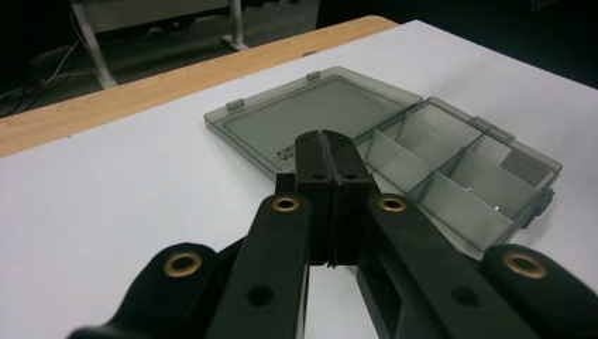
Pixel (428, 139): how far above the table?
approx. 2.9 centimeters
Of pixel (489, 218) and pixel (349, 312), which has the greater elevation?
pixel (489, 218)
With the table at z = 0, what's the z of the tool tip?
approx. 12.8 centimeters
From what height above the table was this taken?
approx. 20.8 centimeters
